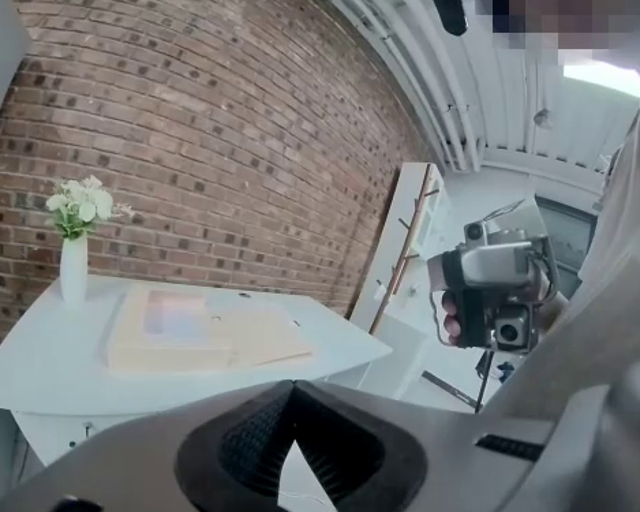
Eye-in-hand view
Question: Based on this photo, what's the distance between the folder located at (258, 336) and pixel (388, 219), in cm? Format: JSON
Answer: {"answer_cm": 140.0}

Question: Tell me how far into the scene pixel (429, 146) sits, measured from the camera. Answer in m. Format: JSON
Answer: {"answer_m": 2.114}

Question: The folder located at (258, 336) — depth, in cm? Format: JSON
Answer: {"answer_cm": 56.5}

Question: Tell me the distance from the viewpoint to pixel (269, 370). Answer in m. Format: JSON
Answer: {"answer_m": 0.438}

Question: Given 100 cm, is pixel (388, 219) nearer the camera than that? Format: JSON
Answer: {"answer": false}

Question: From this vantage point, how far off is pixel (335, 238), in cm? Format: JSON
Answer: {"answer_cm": 137.0}

